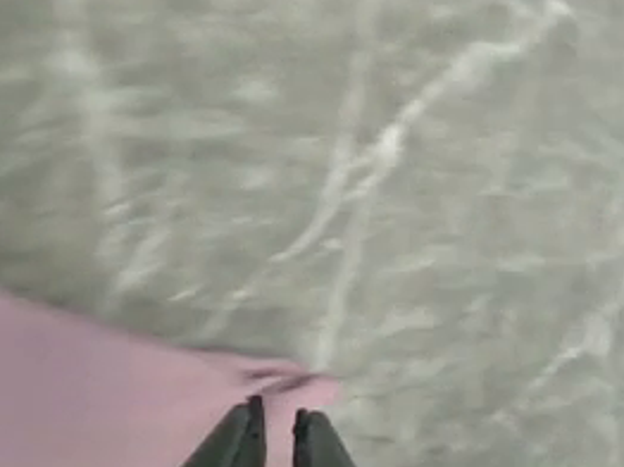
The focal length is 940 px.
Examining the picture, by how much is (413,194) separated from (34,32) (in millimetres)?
192

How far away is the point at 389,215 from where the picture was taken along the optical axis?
0.43 metres

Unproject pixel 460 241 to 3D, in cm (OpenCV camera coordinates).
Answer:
(7.4, 0.5, 46.3)

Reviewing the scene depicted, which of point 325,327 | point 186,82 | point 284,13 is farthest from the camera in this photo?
point 325,327

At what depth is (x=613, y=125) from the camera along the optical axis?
54.0cm

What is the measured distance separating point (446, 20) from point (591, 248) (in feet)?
0.57

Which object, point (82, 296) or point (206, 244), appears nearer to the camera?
point (82, 296)

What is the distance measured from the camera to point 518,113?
484 mm

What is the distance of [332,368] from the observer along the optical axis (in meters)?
0.41

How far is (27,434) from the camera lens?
1.057 ft

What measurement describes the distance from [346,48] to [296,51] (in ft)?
0.09

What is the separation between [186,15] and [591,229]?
0.29 metres

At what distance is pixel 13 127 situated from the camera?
0.31 m

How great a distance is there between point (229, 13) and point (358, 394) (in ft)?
0.58

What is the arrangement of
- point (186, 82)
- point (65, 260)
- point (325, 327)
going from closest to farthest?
point (65, 260), point (186, 82), point (325, 327)

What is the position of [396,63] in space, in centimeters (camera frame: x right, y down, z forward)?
(3.8, -7.5, 42.5)

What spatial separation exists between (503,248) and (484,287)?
0.92 inches

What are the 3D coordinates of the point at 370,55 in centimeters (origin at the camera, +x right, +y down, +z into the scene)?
(2.5, -7.6, 41.4)

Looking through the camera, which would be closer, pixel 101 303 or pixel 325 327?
pixel 101 303

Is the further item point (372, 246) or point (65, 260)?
point (372, 246)

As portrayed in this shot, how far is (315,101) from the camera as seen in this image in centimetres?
39.6

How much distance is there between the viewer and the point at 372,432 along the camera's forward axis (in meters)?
0.43

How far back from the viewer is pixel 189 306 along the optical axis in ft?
1.19
